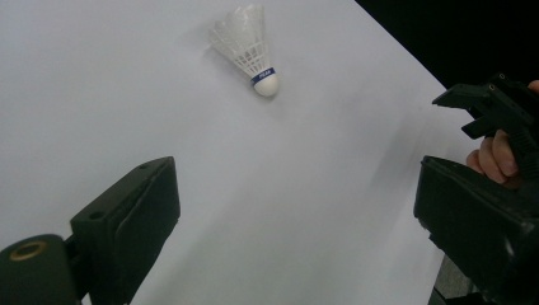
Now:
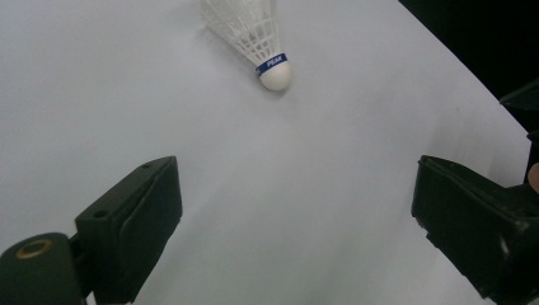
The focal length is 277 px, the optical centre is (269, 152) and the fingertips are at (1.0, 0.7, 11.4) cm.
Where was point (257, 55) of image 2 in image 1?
[251, 69]
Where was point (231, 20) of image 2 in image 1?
[231, 44]
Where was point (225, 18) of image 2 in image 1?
[226, 42]
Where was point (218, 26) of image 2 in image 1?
[220, 47]
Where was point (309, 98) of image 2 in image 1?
[294, 102]
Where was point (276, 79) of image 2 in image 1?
[267, 87]
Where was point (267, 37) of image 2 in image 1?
[259, 56]
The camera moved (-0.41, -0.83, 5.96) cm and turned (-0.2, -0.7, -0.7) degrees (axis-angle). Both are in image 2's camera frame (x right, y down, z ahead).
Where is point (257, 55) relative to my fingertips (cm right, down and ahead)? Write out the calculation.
Same point in image 1: (251, 69)
Lens distortion: small
Without the rotation = (251, 69) rotated by (0.2, 0.7, 0.7) degrees = (255, 68)
Disparity in y = 68 − 55 = 13 px
Pixels from centre = 68 − 152 = -84 px
Depth = (focal length × move down − pixels from centre × move ahead) / disparity = (277 × (-0.83) − (-84) × 5.96) / 13 = (-229.91 − (-500.64)) / 13 = 270.73 / 13 = 20.8 cm
Right of the camera = (x − centre x) × depth / focal length = (257 − 269) × 20.8 / 277 = -0.9 cm
Down from the camera = (y − centre y) × depth / focal length = (55 − 152) × 20.8 / 277 = -7.3 cm
Offset = (right, down, depth) − fingertips = (-0.9, -7.3, 20.8) − (1.0, 0.7, 11.4) = (-1.9, -8.0, 9.4) cm
Between the fingers? no
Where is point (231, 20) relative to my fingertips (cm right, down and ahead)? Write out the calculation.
Same point in image 1: (231, 44)
Lens distortion: small
Without the rotation = (231, 44) rotated by (0.2, 0.7, 0.7) degrees = (236, 43)
Disparity in y = 43 − 20 = 23 px
Pixels from centre = 43 − 152 = -109 px
Depth = (focal length × move down − pixels from centre × move ahead) / disparity = (277 × (-0.83) − (-109) × 5.96) / 23 = (-229.91 − (-649.64)) / 23 = 419.73 / 23 = 18.2 cm
Right of the camera = (x − centre x) × depth / focal length = (231 − 269) × 18.2 / 277 = -2.5 cm
Down from the camera = (y − centre y) × depth / focal length = (20 − 152) × 18.2 / 277 = -8.7 cm
Offset = (right, down, depth) − fingertips = (-2.5, -8.7, 18.2) − (1.0, 0.7, 11.4) = (-3.5, -9.4, 6.8) cm
Between the fingers? no
